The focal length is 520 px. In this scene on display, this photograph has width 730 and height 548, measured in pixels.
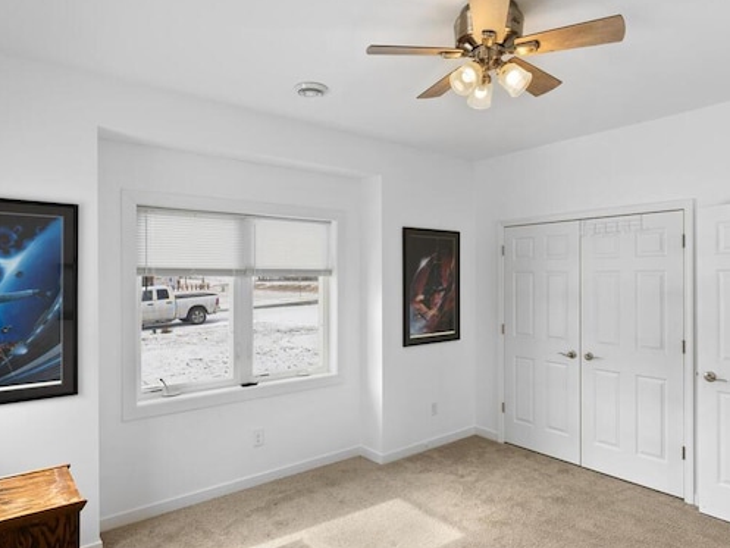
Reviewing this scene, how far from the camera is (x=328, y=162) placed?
3.83 m

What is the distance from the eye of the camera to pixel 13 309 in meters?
2.57

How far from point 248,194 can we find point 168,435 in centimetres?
171

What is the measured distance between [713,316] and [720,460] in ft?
2.94

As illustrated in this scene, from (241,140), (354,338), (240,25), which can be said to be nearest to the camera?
(240,25)

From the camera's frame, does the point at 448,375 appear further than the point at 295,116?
Yes

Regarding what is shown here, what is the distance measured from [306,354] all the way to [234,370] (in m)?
0.64

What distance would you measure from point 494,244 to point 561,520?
2.38m

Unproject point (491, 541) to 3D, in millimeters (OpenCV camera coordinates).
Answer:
(718, 1518, 2857)

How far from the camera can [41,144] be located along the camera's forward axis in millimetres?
2670

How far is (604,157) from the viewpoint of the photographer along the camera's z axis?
3897 millimetres

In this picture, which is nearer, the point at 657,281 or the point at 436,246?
the point at 657,281

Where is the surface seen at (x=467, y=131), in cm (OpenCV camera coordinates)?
(76, -105, 387)

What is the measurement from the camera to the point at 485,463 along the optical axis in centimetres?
407

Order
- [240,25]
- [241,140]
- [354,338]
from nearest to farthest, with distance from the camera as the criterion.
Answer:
[240,25], [241,140], [354,338]

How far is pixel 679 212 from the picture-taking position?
3480mm

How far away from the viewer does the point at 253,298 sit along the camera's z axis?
150 inches

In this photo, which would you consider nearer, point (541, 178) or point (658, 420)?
point (658, 420)

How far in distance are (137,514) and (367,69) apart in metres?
2.96

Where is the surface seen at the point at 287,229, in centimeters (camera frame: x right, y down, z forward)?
(-59, -33, 398)

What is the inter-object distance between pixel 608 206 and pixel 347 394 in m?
2.51

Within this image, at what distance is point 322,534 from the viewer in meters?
2.97

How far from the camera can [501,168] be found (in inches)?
182
